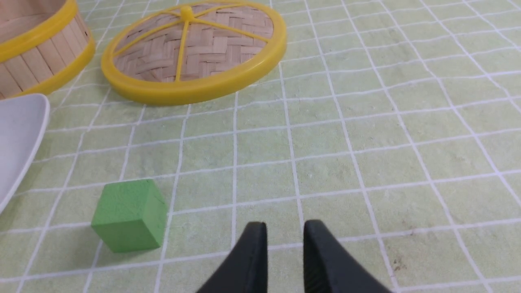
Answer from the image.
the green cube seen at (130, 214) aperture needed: 5 centimeters
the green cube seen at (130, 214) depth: 24 centimeters
